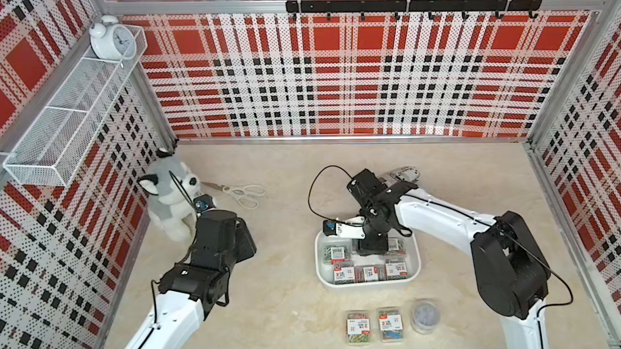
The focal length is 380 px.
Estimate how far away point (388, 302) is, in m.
0.90
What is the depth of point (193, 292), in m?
0.55
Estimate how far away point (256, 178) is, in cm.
115.9
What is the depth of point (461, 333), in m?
0.86
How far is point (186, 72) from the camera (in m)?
1.09
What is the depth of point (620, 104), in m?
0.91
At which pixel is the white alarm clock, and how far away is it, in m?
(108, 39), 0.810 m
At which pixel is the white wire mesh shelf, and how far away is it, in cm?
(51, 152), 69.6 cm
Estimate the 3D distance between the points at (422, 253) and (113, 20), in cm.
86.5
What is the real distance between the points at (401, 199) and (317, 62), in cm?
55.5
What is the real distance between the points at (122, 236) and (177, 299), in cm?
57.8
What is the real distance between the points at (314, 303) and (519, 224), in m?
0.52
